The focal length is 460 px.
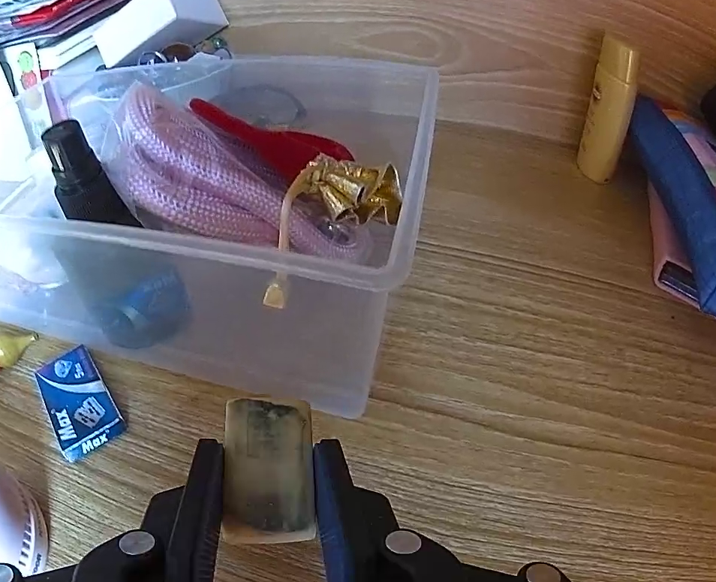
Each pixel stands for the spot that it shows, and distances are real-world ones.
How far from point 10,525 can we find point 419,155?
17.6cm

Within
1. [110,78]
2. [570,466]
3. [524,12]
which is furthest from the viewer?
[524,12]

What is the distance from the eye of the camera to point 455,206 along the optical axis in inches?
10.17

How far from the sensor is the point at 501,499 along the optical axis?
0.464 ft

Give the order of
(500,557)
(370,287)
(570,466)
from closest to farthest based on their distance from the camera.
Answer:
1. (370,287)
2. (500,557)
3. (570,466)

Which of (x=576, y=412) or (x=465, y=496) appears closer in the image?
(x=465, y=496)

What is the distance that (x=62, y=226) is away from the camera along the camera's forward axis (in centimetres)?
12.0

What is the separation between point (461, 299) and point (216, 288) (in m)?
0.120

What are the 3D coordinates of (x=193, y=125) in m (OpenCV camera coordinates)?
(-0.057, -0.062, 0.154)

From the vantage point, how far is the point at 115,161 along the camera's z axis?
140 mm

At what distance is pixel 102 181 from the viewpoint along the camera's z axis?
135 mm

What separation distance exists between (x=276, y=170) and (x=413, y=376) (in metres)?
0.094

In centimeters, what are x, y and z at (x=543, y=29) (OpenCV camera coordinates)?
(14.0, -18.6, 27.6)

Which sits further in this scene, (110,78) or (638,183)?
(638,183)

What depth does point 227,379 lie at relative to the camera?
164 mm

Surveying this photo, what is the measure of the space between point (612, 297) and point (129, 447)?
0.231 metres

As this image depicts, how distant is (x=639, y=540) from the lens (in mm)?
128

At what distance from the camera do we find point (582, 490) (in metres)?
0.143

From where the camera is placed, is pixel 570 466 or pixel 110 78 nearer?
pixel 570 466

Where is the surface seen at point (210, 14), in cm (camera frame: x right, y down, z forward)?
(-9.6, -20.8, 28.8)

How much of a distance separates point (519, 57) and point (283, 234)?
0.254 meters

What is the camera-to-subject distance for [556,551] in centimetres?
12.8

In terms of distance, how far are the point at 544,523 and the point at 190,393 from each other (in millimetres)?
139
